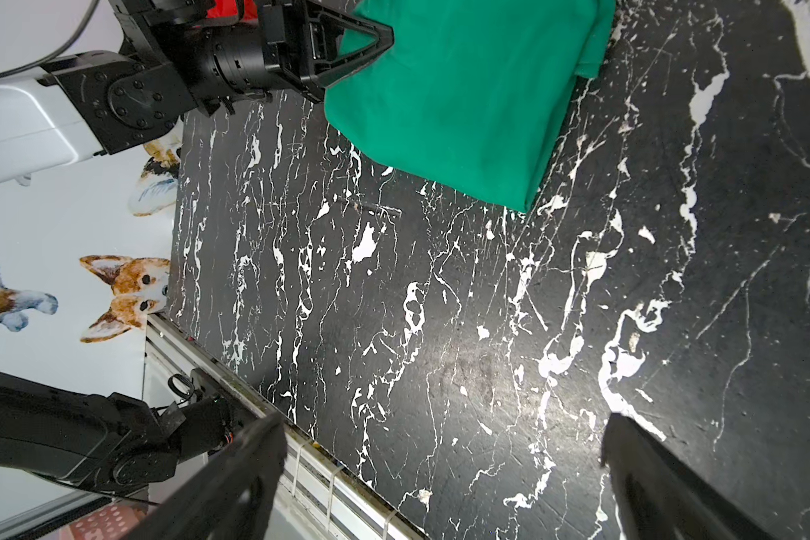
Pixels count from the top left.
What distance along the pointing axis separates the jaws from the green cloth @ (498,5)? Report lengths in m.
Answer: 0.242 m
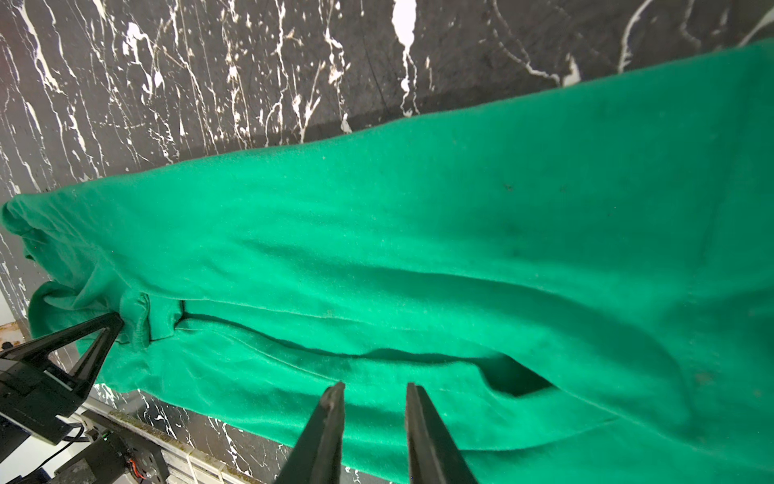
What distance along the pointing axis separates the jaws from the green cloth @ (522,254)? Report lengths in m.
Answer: 0.048 m
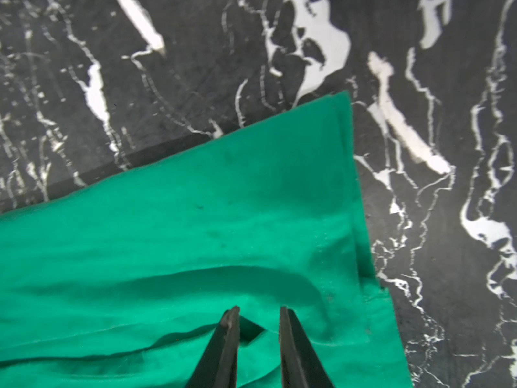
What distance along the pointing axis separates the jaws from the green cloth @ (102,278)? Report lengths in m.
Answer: 0.052 m
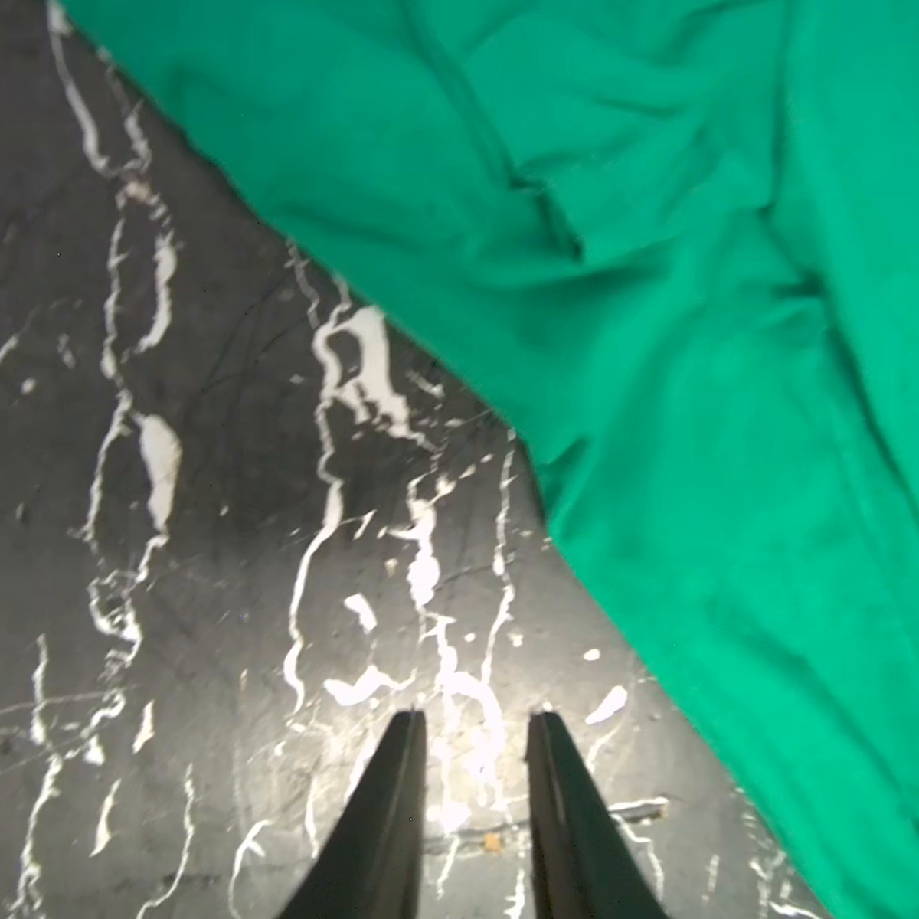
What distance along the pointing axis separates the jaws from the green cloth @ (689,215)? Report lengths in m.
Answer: 0.106 m
